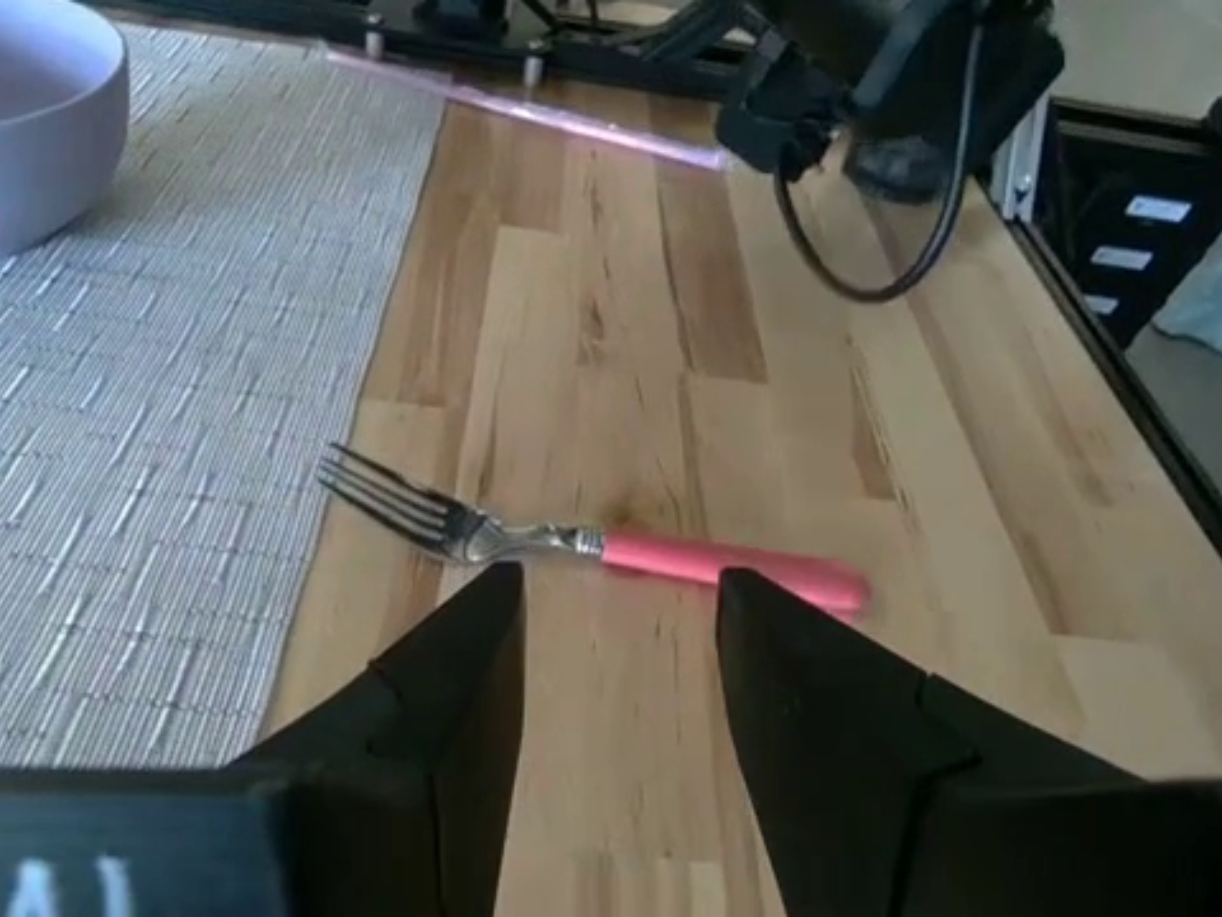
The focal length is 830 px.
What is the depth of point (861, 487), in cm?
33.7
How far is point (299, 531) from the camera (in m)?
0.28
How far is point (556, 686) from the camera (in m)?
0.26
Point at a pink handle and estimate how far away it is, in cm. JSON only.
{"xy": [823, 582], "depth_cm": 28.9}
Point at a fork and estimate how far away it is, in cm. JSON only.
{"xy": [439, 523], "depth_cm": 29.3}
